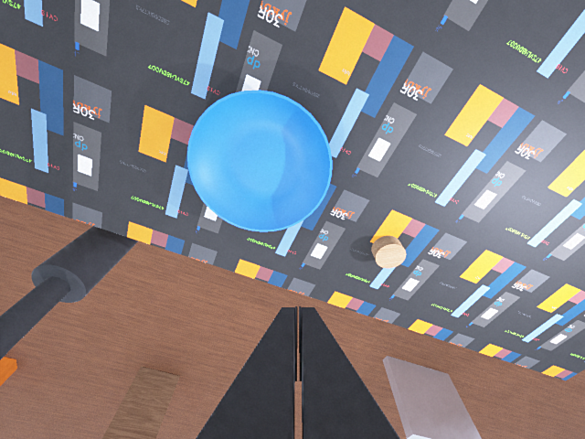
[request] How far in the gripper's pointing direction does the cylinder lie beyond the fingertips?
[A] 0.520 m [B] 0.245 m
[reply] [B]
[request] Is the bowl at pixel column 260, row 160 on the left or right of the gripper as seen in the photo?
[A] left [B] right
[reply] [A]
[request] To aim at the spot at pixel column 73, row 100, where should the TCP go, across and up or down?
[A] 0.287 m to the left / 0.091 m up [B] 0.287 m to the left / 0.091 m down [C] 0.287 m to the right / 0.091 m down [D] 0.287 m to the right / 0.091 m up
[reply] [A]
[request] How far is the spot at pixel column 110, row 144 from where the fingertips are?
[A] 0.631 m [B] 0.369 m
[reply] [B]
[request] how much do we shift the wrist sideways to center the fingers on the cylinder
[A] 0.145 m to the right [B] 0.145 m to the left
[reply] [A]
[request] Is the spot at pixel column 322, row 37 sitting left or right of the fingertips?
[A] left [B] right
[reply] [B]
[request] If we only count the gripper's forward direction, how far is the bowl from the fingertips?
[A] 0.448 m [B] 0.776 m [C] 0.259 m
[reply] [C]
